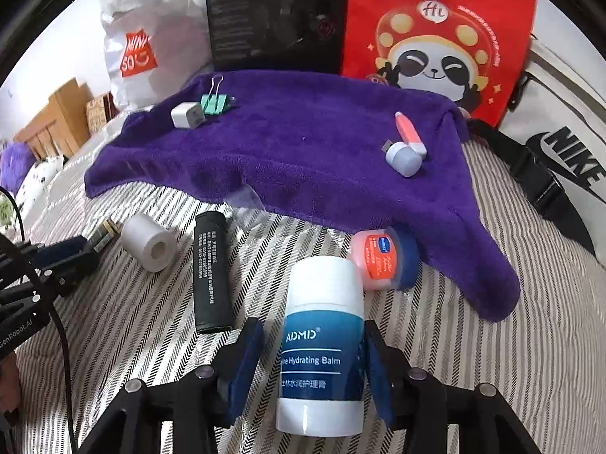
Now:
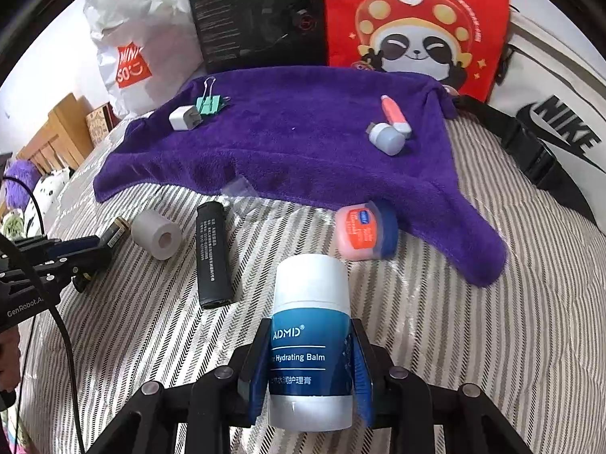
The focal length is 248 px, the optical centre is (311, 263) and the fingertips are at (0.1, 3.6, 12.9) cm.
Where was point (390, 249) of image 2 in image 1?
[409, 280]
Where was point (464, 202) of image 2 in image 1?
[482, 232]
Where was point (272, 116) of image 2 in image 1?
[281, 123]
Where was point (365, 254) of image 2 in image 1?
[382, 284]
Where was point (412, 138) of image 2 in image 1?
[426, 160]
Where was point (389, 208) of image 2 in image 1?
[409, 236]
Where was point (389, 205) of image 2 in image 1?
[408, 232]
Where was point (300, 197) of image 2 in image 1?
[311, 215]
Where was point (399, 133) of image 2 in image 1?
[416, 155]
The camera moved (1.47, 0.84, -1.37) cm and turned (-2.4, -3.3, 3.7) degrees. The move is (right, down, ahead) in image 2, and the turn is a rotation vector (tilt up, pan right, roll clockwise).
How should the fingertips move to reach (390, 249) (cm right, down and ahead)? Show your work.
Same point in image 1: (409, 280)
Lens distortion: too large to triangulate
Depth ~ 13.4 cm
Right of the camera = (x - centre x) * depth / focal length = (390 - 311) * 13.4 / 248 = 4.3 cm
Down from the camera = (y - centre y) * depth / focal length = (249 - 263) * 13.4 / 248 = -0.8 cm
Offset = (right, down, depth) - fingertips = (4.3, -0.8, 13.4) - (0.1, 3.6, 12.9) = (4.2, -4.4, 0.5) cm
Between the fingers? no
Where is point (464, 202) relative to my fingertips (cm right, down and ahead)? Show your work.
Same point in image 1: (482, 232)
Lens distortion: too large to triangulate
Depth ~ 11.9 cm
Right of the camera ~ 8.8 cm
Down from the camera ~ -3.5 cm
Offset = (right, down, depth) - fingertips = (8.8, -3.5, 11.9) - (0.1, 3.6, 12.9) = (8.7, -7.1, -1.0) cm
Between the fingers? no
